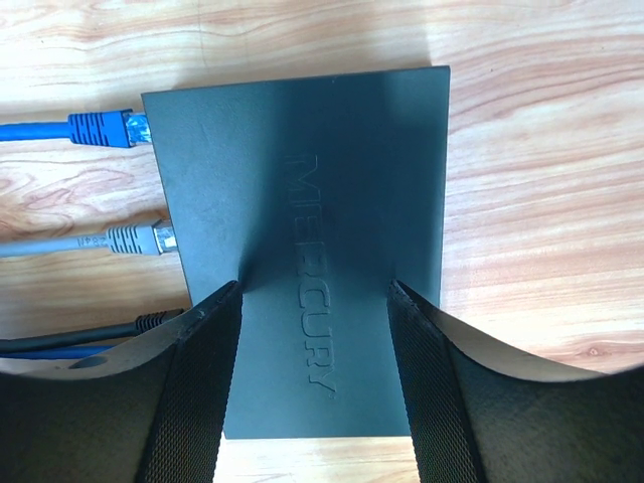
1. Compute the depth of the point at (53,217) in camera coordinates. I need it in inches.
It's roughly 6.8 inches from the lens.
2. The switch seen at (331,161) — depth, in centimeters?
It's about 13.0 centimeters away.
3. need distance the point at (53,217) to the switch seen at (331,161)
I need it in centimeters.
Looks like 13.1 centimeters.
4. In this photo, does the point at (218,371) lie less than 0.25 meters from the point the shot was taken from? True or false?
true
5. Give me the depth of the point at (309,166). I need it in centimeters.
Somewhere near 13.1 centimeters.
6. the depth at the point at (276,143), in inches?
Close to 5.1 inches.
